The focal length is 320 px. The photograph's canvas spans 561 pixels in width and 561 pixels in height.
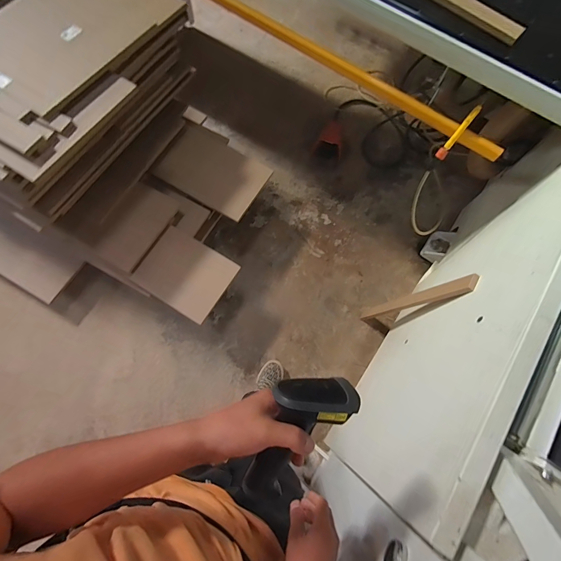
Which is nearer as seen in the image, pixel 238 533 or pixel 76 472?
pixel 76 472

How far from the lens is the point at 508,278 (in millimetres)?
748

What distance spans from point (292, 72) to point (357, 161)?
0.728 meters

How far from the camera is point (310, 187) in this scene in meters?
1.737

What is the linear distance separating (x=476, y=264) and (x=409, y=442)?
1.995 feet

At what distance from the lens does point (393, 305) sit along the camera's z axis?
4.050 ft

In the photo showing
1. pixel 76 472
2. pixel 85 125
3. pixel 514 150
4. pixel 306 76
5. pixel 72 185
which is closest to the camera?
pixel 76 472

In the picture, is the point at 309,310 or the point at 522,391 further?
the point at 309,310

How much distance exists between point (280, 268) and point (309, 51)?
895mm

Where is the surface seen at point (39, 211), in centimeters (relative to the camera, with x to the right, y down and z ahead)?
(-85.6, -24.7, 112.1)

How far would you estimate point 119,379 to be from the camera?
146.3 centimetres

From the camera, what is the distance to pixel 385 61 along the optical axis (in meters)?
1.929

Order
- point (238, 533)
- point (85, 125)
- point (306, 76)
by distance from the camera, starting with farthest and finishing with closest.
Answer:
point (306, 76), point (85, 125), point (238, 533)

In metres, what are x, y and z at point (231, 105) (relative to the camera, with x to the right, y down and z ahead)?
(-0.291, -1.036, 1.861)

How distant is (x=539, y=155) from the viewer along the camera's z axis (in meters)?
1.100

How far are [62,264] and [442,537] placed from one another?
1549 mm

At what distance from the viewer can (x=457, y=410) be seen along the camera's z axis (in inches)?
23.44

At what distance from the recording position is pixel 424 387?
0.777 m

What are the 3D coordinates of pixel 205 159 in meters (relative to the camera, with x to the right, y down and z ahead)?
(-0.342, -0.552, 1.442)

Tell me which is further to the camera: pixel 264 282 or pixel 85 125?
pixel 264 282

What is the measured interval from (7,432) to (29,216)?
3.150 feet

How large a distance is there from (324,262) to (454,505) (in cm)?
121.5

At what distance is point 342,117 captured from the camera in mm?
1884
